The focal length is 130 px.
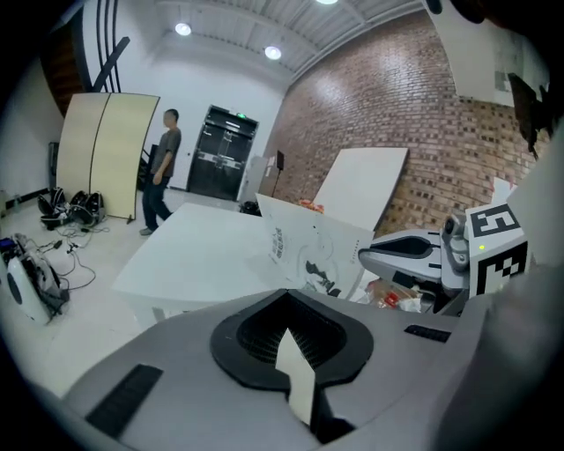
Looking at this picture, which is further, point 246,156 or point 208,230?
point 246,156

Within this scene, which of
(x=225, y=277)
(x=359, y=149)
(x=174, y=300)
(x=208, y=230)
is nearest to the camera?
(x=174, y=300)

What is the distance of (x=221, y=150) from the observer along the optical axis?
14.076 feet

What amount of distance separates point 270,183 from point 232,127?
288.6 centimetres

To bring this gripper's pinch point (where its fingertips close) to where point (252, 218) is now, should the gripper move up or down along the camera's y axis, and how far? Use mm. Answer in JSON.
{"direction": "up", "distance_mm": 89}

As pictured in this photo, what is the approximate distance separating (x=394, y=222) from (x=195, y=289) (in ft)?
4.770

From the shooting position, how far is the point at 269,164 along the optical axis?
4.078 m

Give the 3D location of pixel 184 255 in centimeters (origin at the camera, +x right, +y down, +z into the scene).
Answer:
(-23.0, 7.2, 25.8)

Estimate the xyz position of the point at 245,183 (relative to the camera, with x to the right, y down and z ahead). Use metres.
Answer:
(-1.389, -1.419, 4.432)

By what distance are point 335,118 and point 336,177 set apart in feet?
4.185

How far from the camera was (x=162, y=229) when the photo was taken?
30.8 centimetres

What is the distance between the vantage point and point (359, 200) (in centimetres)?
118.8

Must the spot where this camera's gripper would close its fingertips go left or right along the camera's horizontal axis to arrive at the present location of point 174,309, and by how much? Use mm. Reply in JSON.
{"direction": "left", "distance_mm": 182}

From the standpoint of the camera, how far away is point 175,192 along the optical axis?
3.695 m

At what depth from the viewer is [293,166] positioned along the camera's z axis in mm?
2771

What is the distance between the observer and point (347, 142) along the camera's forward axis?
1601 millimetres

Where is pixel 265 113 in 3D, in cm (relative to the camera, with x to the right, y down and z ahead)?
(-77.3, -438.7, 432.9)

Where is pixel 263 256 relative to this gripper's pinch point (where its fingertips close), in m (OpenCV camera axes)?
(-0.073, 0.042, 0.271)

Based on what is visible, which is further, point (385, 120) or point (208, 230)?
point (385, 120)

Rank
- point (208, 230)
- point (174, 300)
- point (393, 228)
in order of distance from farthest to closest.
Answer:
point (393, 228), point (208, 230), point (174, 300)

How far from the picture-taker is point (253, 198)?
14.762 feet

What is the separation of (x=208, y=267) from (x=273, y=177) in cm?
363.3

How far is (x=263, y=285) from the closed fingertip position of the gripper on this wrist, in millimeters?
185

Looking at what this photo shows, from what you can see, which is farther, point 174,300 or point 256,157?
point 256,157

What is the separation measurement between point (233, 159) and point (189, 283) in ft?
17.799

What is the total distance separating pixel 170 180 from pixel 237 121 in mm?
3249

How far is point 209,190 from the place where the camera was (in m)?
4.623
